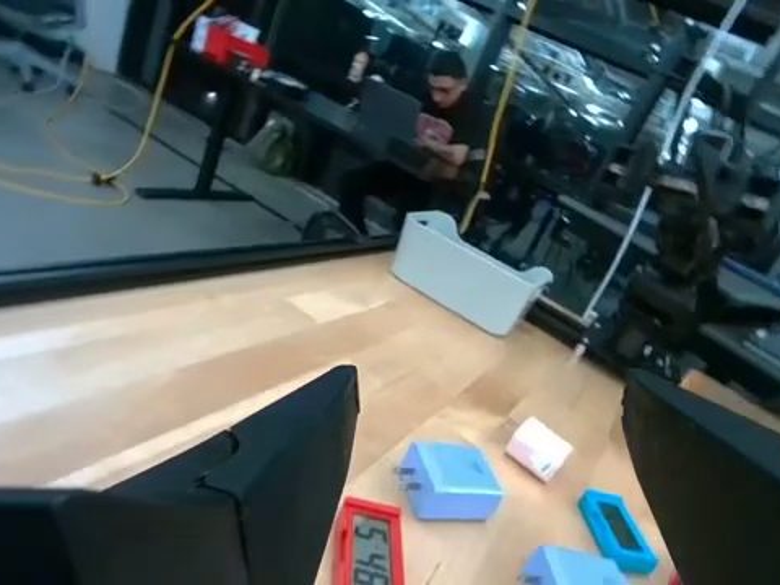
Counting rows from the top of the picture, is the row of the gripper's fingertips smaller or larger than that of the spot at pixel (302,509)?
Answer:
The row number is smaller for the gripper's fingertips.
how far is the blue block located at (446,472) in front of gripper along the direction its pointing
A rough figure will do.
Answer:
Around 186 mm to go.
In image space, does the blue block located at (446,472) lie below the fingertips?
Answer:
Yes.
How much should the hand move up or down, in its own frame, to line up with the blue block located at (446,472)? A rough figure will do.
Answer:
Shift 168 mm down.
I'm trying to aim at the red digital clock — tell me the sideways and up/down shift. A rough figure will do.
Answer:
43 mm to the left and 171 mm down.
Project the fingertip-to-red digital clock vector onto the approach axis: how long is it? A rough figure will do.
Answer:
Close to 119 mm.
